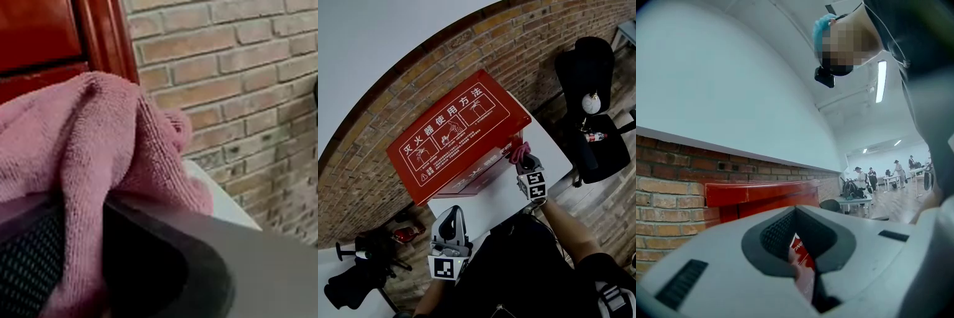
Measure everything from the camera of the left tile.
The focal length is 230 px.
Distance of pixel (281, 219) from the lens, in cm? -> ~83.6 centimetres
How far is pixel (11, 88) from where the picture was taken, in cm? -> ~9.4 centimetres
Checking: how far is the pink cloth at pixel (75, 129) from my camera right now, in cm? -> ~9.4 centimetres
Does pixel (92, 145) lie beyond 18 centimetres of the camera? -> no
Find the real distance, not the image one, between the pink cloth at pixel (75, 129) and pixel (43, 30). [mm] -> ~46 millimetres
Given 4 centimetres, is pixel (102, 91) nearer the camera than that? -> no
